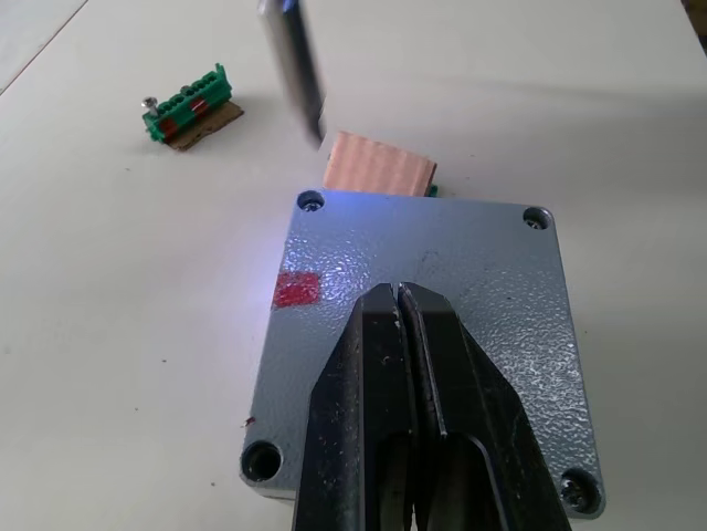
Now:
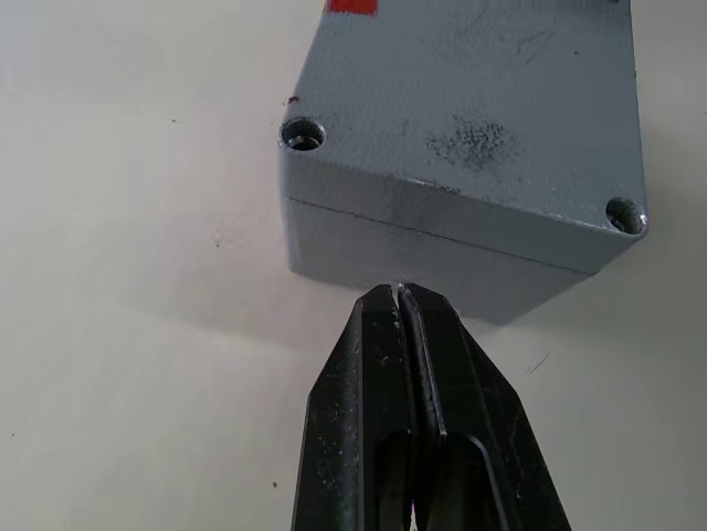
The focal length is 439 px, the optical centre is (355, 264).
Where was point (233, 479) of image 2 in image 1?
out of view
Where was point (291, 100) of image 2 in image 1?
[248, 421]
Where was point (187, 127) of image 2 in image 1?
[175, 357]
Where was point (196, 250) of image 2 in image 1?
[193, 494]
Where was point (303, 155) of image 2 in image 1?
[263, 482]
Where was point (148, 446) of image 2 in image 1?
out of view
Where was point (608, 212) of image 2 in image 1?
[570, 480]
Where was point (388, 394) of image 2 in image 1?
on the gripper
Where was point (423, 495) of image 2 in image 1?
on the gripper
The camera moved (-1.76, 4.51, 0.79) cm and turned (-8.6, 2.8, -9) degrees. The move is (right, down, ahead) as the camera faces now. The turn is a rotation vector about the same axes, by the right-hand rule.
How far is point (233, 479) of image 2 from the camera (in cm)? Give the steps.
In image 1: out of view, so can't triangulate
Depth ≈ 10.9 cm
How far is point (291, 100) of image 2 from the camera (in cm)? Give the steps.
In image 1: (248, 421)
Lens distortion: small
Without the rotation = (248, 421) rotated by (8.6, -2.8, 9) degrees = (212, 332)
Shift in y = 332 - 100 = 232 px
Pixels from centre = 332 - 264 = 68 px
Depth = (focal length · move down - pixels from centre · move ahead) / shift = (439 · 4.51 - 68 · 0.79) / 232 = (1979.89 - 53.72) / 232 = 1926.17 / 232 = 8.3 cm
